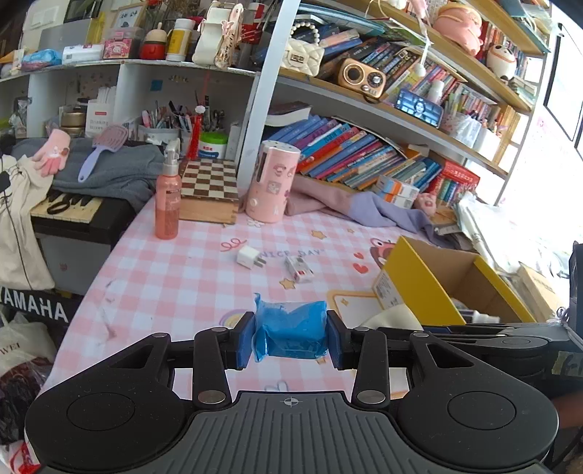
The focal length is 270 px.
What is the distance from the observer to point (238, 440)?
1.82 inches

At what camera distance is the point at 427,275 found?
1.158ft

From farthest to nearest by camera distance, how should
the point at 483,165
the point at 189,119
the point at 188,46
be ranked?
the point at 483,165 → the point at 189,119 → the point at 188,46

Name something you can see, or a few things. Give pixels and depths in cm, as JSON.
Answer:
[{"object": "blue packet", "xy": [290, 330], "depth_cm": 12.9}]

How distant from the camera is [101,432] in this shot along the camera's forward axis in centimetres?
3.9

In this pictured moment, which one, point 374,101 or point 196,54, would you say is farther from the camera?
point 374,101

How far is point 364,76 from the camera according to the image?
59.0 centimetres

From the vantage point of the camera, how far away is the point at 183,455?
4.0cm

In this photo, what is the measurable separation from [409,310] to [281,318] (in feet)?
0.469

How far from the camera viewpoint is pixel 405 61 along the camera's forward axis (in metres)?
0.621

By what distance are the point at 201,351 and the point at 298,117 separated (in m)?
0.700

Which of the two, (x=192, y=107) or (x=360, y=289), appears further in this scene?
(x=192, y=107)

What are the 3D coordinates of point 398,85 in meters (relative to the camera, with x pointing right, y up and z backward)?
(0.314, 0.494, -0.659)

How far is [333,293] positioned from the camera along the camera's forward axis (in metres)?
0.446

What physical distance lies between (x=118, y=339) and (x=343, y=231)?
1.741ft

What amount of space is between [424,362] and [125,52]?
877mm

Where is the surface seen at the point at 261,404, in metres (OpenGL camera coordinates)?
(-0.008, -0.036, -0.058)

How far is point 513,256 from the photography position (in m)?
0.688
